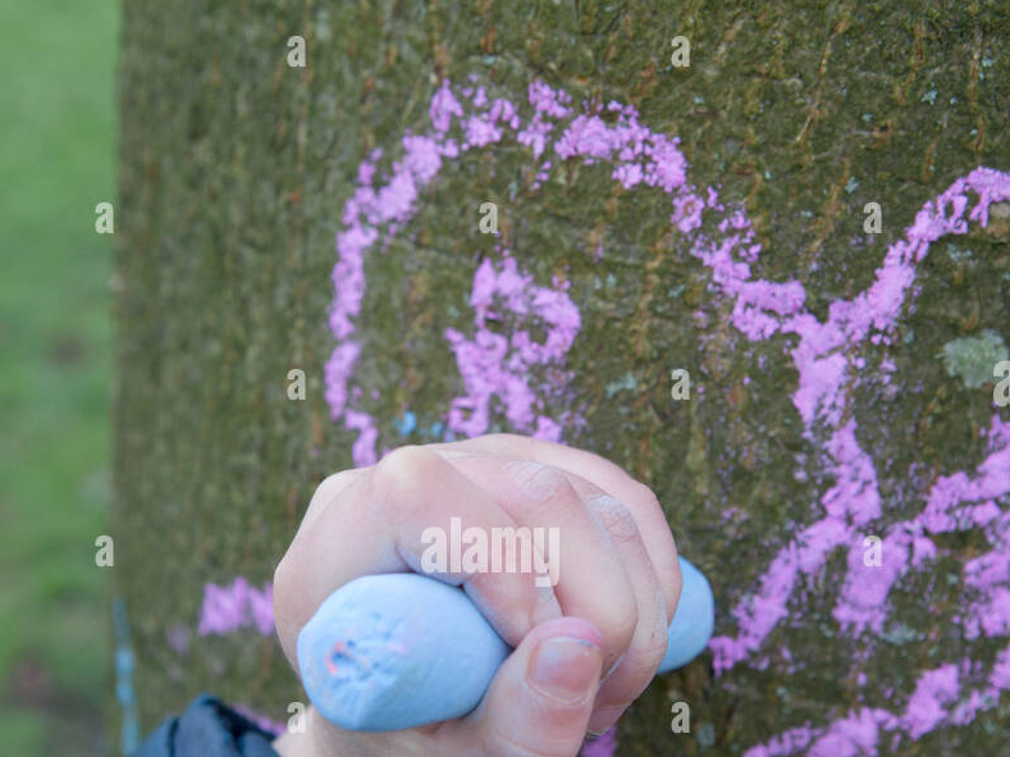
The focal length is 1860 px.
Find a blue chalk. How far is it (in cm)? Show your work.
Location: (433, 648)
Edge pixels: (300, 665), (712, 615)
Apparent span = √((712 - 300)² + (665 - 615)²) = 415 px
Actual span ≈ 7.5 cm
Distance from the camera = focal length × actual span / apparent span = 1860 × 7.5 / 415 = 33.6 cm
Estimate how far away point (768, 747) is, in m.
0.442
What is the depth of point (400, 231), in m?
0.431
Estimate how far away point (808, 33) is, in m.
0.395
